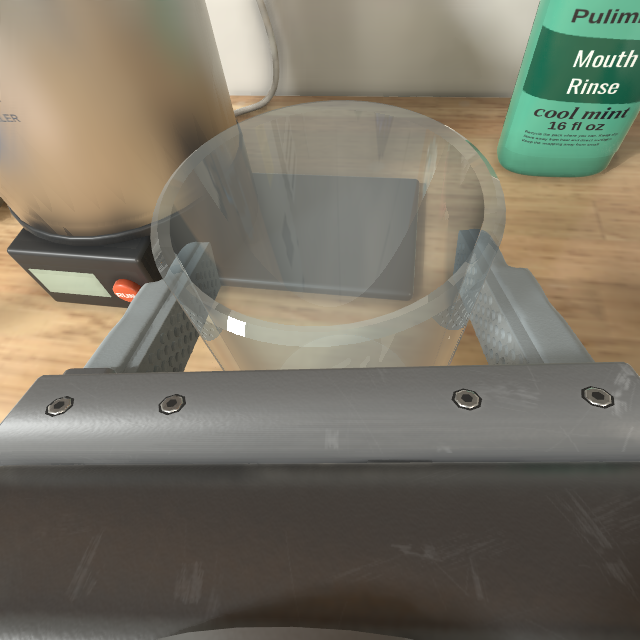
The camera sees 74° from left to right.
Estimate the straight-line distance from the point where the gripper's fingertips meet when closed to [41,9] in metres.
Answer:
0.148

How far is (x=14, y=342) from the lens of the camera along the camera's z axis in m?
0.294

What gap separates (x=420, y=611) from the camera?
4.6cm

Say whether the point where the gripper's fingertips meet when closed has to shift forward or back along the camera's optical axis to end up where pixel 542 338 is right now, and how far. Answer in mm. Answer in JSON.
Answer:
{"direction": "back", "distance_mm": 62}

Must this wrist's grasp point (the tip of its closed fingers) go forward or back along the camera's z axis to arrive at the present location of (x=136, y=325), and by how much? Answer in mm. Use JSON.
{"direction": "back", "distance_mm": 46}

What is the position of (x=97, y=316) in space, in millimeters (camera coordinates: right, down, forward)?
(-158, -2, 301)

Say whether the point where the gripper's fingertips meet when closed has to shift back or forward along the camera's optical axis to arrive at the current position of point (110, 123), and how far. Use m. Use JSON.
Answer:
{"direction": "forward", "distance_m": 0.041}

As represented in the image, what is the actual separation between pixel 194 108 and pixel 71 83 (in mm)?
62

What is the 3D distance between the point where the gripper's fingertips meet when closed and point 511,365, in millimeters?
96

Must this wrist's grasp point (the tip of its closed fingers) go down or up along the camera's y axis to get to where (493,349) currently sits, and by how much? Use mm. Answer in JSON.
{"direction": "down", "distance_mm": 31}

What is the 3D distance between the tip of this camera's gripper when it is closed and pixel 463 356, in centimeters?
13.6

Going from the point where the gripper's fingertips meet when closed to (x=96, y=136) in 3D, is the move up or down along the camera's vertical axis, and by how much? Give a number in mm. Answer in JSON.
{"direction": "up", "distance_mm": 65}

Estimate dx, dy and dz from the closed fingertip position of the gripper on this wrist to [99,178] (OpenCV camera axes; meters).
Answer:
(-0.120, -0.051, 0.059)

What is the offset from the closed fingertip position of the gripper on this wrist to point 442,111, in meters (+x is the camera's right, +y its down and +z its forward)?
(0.113, -0.177, 0.246)

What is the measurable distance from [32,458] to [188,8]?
0.226 m

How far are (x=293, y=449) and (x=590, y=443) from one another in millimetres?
44

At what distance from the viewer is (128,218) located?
0.245m

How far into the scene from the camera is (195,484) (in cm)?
6.0

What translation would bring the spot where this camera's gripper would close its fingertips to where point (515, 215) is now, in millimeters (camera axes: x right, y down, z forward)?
(144, -56, 161)

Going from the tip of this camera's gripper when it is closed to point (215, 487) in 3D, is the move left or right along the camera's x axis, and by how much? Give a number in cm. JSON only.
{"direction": "left", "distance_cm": 2.0}
